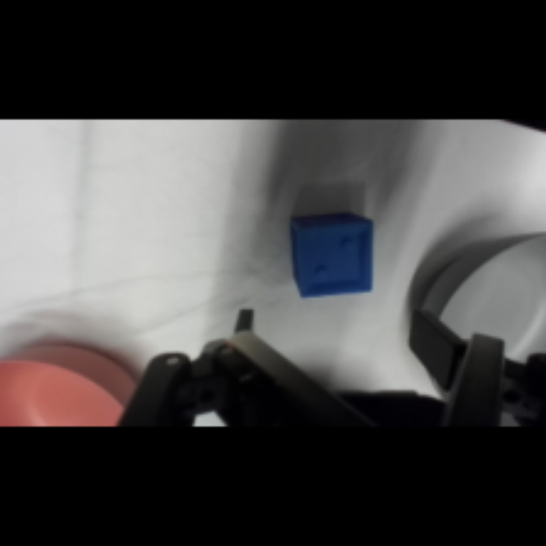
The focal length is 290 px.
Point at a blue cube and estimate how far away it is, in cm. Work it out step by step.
Location: (332, 254)
Edges: (293, 255), (371, 255)
Size in pixels = 371 - 293 = 78 px
True size ~ 5.9 cm
Depth = focal length * true size / size in pixels = 290 * 5.9 / 78 = 21.9 cm
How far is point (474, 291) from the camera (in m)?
0.281
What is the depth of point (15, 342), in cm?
28.2
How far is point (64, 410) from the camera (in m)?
0.303
